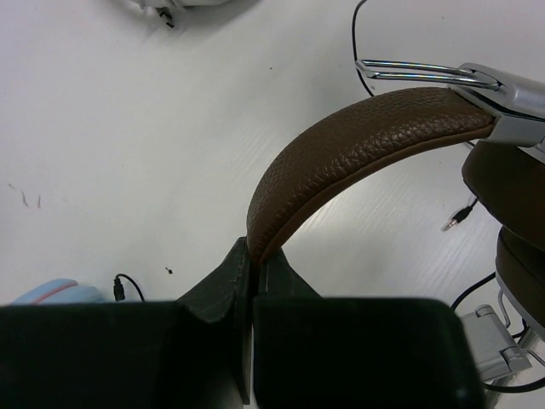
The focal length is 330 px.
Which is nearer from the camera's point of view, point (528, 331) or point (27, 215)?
point (528, 331)

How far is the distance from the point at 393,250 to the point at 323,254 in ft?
0.228

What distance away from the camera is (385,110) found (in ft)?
0.319

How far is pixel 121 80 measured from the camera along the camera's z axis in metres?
0.370

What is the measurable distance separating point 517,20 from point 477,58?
6.3cm

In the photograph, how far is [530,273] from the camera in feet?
0.480

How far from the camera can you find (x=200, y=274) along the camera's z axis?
1.093 feet

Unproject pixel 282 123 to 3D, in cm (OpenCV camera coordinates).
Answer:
(0.7, -8.6, 35.4)

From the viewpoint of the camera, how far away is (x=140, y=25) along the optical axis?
1.244 feet

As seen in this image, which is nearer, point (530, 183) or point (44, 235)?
point (530, 183)

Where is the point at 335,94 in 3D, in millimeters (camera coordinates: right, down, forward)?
(64, -118, 356)

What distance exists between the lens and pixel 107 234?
1.126ft

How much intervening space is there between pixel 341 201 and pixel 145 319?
1.039 ft

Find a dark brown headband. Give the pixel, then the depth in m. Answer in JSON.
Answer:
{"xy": [358, 128], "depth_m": 0.097}

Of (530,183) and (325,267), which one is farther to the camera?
(325,267)

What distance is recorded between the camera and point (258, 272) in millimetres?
105

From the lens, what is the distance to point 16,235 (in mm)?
347

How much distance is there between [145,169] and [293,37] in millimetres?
217
